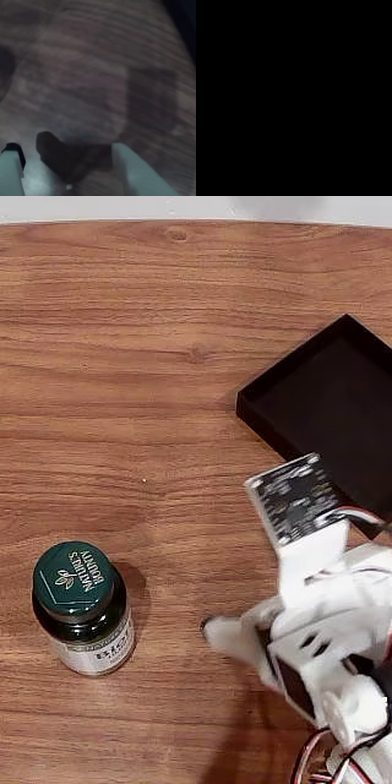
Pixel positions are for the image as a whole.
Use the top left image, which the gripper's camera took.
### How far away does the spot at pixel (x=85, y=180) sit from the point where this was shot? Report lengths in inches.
6 in

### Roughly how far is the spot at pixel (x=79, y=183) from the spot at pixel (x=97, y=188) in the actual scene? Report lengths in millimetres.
20 mm

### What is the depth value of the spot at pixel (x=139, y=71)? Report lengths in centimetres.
16 cm

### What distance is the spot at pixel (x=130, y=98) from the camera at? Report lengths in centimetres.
16 cm

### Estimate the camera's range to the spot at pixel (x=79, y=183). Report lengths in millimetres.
148 mm

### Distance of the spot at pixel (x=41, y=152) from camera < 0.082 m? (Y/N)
N

